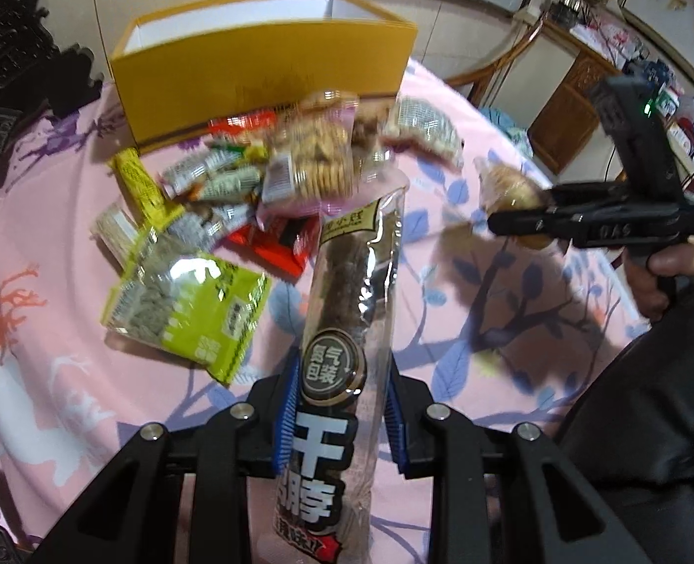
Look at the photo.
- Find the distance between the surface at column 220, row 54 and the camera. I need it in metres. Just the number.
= 0.201
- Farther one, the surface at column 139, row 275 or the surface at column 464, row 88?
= surface at column 464, row 88
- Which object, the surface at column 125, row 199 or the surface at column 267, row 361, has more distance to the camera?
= surface at column 125, row 199
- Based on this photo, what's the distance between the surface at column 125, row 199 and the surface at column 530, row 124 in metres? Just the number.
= 1.246
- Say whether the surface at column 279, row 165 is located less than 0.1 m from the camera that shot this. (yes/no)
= no
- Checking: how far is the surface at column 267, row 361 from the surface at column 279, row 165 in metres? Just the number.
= 0.129
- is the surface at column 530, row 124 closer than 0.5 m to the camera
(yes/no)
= no
